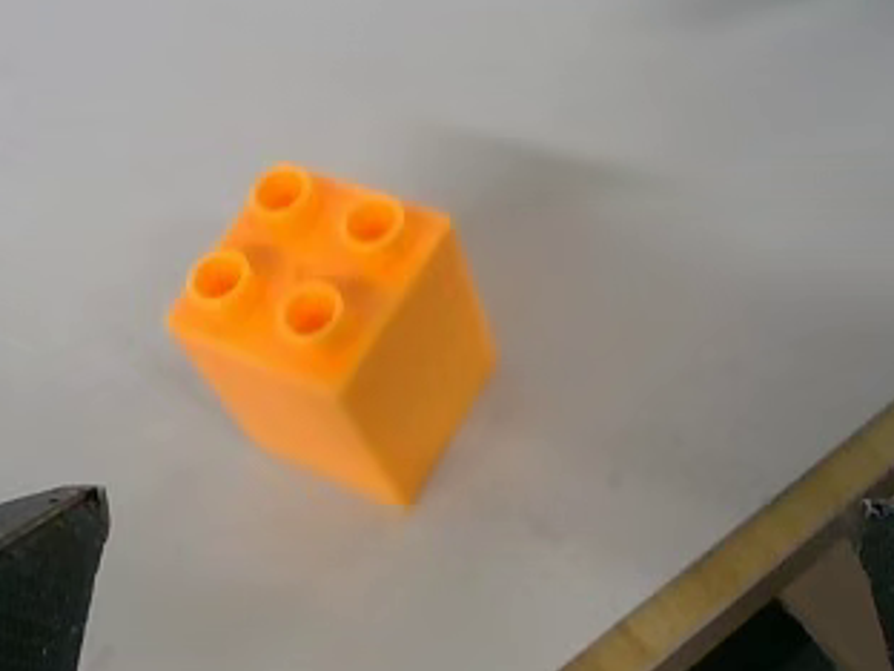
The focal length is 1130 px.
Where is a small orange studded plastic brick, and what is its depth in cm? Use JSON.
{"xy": [330, 316], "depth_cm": 16.3}
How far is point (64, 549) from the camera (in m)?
0.093
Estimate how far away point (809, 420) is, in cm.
16.9
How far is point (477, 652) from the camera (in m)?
0.167
